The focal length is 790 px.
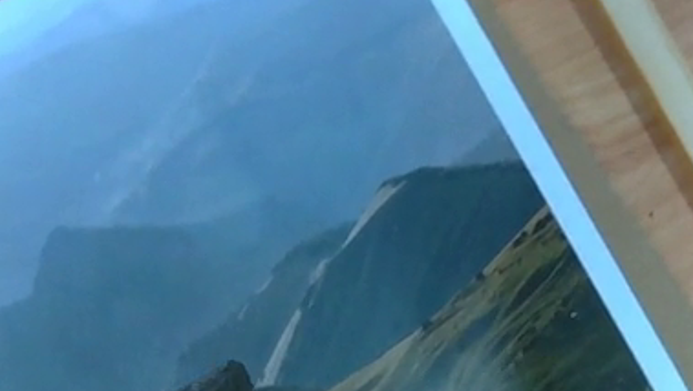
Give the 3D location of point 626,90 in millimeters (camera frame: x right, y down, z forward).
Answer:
(115, -44, 319)

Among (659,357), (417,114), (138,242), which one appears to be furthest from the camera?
(138,242)

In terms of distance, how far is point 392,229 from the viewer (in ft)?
1.10

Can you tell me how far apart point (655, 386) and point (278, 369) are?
160 mm

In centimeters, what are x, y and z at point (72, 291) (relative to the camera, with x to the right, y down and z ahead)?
(-11.9, 4.3, 36.9)

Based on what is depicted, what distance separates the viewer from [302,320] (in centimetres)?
34.2

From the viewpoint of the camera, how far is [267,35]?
13.95 inches

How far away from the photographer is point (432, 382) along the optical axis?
0.33m

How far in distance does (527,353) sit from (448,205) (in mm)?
70

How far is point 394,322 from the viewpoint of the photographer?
33.3cm

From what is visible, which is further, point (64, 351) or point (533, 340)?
point (64, 351)

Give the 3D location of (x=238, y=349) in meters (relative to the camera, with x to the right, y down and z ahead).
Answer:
(-0.046, 0.067, 0.348)

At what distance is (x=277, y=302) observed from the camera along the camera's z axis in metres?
0.34

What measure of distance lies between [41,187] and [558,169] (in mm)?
226

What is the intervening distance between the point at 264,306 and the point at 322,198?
53 mm

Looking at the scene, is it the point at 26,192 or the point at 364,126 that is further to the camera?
the point at 26,192

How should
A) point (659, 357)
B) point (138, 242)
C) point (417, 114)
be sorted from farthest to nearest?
point (138, 242)
point (417, 114)
point (659, 357)

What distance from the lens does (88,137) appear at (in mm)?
370

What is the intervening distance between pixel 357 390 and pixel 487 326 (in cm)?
6.2

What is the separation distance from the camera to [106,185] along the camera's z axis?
367 millimetres

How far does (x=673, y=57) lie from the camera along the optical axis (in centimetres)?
30.6

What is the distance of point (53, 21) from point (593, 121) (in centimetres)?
23.7
